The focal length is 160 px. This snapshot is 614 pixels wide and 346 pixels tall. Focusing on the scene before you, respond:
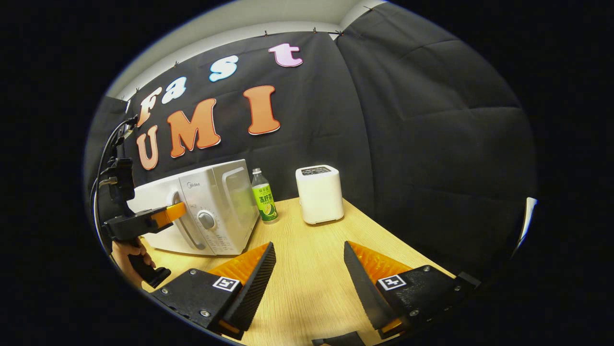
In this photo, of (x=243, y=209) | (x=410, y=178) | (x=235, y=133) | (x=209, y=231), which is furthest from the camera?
(x=235, y=133)

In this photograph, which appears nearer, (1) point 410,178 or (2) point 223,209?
(2) point 223,209

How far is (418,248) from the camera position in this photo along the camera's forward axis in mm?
539

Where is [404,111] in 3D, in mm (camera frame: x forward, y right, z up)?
(517, 425, 332)

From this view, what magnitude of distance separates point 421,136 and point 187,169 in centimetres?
116.9

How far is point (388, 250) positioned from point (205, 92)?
3.578ft

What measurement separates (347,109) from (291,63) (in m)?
0.462

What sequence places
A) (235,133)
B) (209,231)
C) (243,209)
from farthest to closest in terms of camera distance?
(235,133), (243,209), (209,231)

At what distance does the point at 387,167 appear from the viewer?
69.6 centimetres

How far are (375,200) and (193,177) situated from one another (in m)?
0.865

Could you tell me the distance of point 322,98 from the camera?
2.333 feet

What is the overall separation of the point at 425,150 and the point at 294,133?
2.028 ft

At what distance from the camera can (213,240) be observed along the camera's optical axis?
0.290 metres

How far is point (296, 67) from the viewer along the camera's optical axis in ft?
2.141

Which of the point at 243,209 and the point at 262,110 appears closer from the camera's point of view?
the point at 243,209

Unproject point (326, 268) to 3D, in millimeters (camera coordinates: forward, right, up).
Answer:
(255, 36, -210)

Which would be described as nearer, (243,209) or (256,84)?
(243,209)

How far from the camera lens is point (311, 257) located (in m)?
0.302

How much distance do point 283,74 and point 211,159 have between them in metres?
0.653

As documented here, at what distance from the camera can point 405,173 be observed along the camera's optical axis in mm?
602

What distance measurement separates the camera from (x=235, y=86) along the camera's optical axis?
2.033ft

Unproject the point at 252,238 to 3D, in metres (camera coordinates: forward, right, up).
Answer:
(0.426, -0.178, -0.219)

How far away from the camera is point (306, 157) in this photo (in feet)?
2.512
